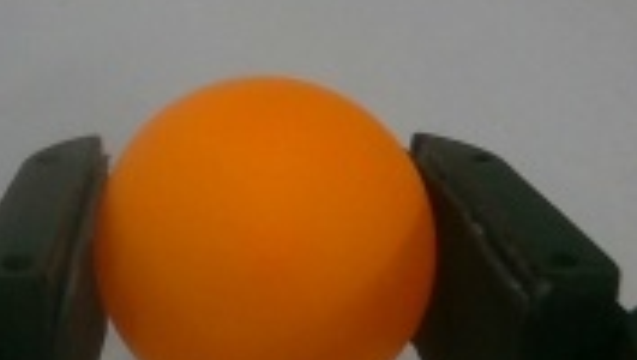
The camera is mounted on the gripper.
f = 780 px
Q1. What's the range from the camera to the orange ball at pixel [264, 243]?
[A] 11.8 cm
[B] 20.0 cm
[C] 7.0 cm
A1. [C] 7.0 cm

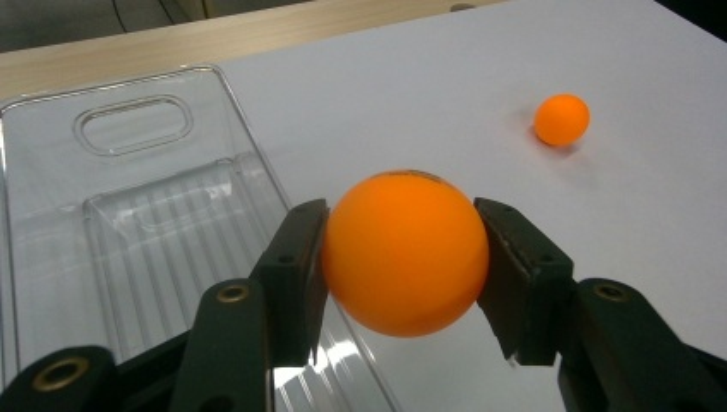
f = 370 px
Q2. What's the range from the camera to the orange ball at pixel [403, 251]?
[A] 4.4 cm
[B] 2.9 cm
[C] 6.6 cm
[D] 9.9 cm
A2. [C] 6.6 cm

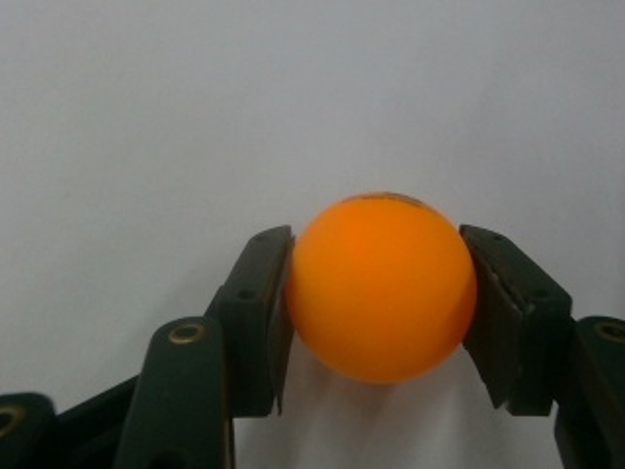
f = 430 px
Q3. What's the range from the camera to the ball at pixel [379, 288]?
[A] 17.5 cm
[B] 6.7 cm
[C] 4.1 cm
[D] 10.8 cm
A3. [B] 6.7 cm

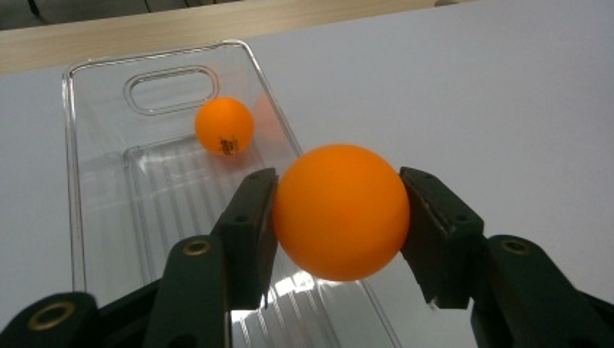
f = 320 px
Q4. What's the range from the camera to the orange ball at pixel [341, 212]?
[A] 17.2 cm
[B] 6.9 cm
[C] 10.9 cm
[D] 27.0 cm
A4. [B] 6.9 cm

